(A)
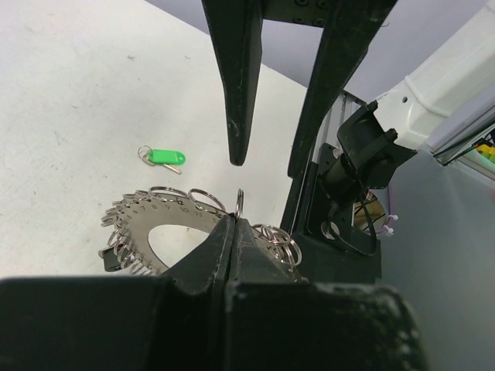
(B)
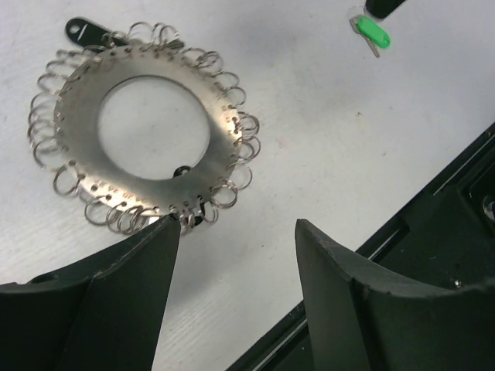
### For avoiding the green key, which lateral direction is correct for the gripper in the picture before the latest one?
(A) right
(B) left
A

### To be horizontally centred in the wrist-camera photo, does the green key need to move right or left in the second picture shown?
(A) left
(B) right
A

